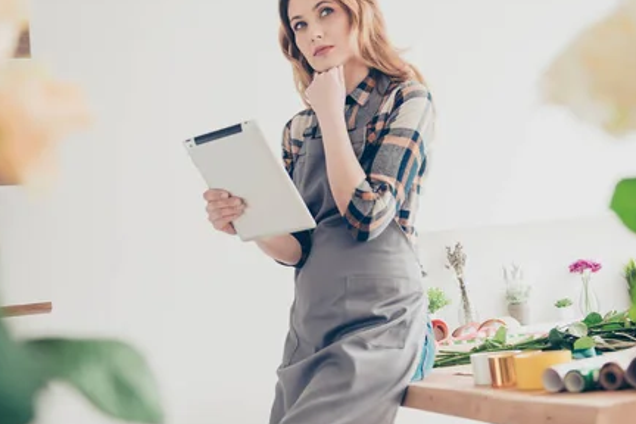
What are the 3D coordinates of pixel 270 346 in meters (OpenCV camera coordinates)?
(-0.14, 0.41, 2.70)

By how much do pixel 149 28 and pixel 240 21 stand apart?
0.29 meters

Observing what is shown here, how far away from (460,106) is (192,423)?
4.47 feet

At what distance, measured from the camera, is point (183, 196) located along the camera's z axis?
2685mm

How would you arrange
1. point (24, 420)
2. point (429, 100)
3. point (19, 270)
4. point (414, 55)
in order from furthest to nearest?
point (414, 55)
point (19, 270)
point (429, 100)
point (24, 420)

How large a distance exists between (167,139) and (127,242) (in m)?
0.34

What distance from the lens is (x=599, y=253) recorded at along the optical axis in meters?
3.20

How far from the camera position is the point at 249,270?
2713mm

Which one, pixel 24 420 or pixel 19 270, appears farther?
pixel 19 270

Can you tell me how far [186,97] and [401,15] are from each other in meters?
0.81

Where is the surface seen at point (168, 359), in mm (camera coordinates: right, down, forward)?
(-436, 432, 2614)

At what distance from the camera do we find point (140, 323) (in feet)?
8.55

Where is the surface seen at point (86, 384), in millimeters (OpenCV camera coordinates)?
(-71, 53, 274)

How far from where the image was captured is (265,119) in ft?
9.25

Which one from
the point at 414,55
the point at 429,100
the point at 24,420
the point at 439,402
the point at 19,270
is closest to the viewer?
the point at 24,420

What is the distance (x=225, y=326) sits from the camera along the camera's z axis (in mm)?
2672

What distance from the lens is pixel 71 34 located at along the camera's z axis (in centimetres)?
267

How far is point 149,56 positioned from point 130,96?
0.46ft

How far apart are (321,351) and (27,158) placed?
129 cm

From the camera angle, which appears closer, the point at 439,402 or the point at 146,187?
the point at 439,402

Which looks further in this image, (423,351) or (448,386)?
(423,351)

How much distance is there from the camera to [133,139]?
8.78 feet

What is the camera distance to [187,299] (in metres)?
2.65
